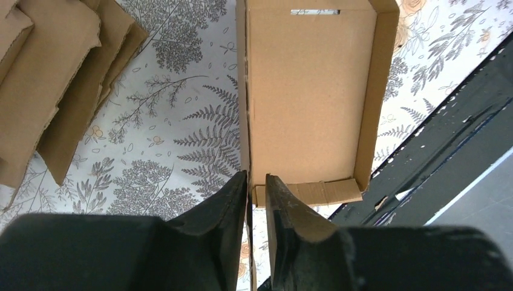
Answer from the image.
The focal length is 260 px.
The plain brown cardboard paper box at x=63, y=37 lies to the gripper's left.
The approach-axis offset between the TCP and the carton at x=16, y=24 is 124mm.
Seen from the wrist camera, the carton at x=16, y=24 is offset from the fingertips by 188mm left.
Measured along the approach axis, the fingertips are short of the plain brown cardboard paper box at x=63, y=37 by 134mm.
